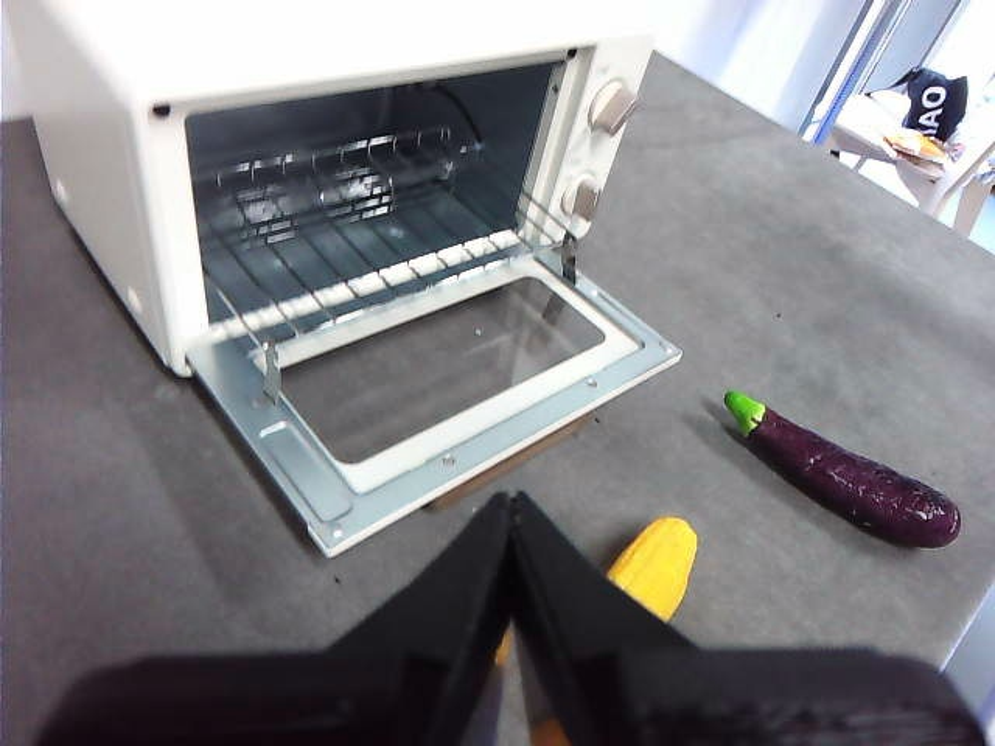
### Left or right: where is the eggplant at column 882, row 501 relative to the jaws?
I'd say right.

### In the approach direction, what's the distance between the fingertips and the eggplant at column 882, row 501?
Close to 30.8 cm.

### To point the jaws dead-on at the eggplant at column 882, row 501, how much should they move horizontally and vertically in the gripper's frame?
Move 24.7 cm right and 17.4 cm down.

